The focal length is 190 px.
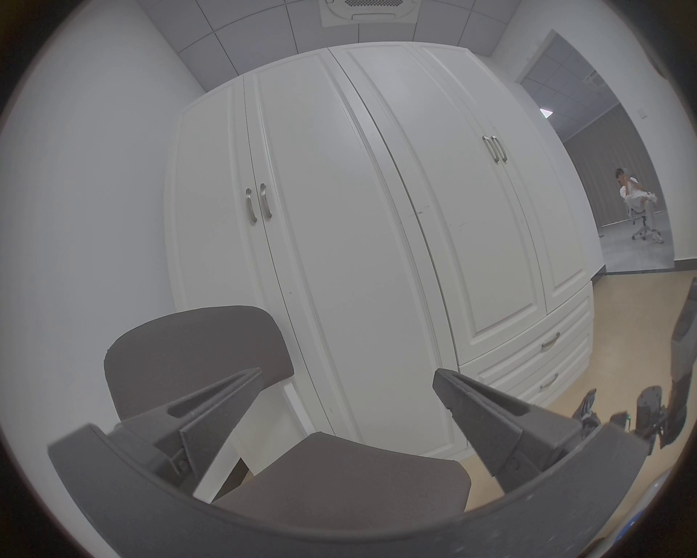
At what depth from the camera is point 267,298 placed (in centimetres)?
47.8

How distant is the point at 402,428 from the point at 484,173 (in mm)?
827

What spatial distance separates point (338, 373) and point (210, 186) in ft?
2.311

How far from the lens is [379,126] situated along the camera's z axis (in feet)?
1.564

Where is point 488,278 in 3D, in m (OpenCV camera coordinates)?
(0.403, -0.003, 0.459)

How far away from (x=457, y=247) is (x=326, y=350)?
446 millimetres

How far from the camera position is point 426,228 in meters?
0.468

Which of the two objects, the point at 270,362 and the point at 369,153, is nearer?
the point at 270,362

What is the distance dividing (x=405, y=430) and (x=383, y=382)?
193mm

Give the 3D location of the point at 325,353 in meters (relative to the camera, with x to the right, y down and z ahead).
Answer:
(-0.055, 0.194, 0.470)

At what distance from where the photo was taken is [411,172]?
472 millimetres

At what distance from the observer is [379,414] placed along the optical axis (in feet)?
1.514

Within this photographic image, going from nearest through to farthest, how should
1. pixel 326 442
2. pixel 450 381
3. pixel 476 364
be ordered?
pixel 450 381, pixel 326 442, pixel 476 364

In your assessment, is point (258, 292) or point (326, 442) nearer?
point (326, 442)

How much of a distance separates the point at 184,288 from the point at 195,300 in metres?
0.064

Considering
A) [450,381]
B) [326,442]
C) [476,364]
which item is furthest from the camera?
[476,364]

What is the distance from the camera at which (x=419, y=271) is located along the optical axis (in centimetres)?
46.6

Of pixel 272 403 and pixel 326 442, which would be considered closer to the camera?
pixel 326 442

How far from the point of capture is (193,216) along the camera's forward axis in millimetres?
493

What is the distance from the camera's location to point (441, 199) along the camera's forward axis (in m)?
0.468

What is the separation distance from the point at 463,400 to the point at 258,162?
674mm

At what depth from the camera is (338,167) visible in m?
0.479

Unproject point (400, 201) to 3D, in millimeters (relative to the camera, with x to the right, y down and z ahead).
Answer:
(144, -210, 471)
